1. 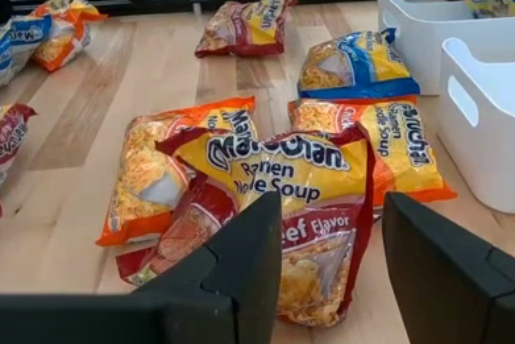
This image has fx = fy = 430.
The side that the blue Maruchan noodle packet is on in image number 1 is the right.
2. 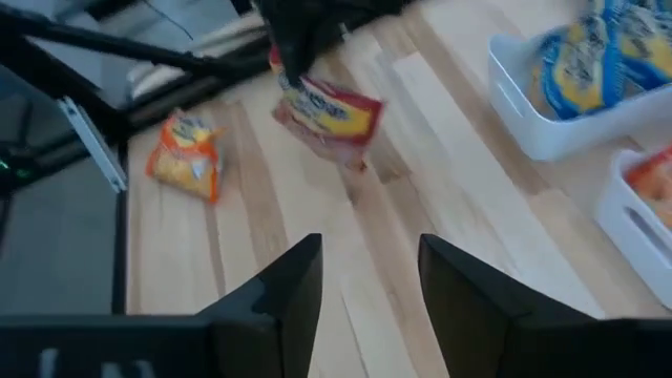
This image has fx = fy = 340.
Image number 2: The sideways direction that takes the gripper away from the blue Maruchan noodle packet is left.
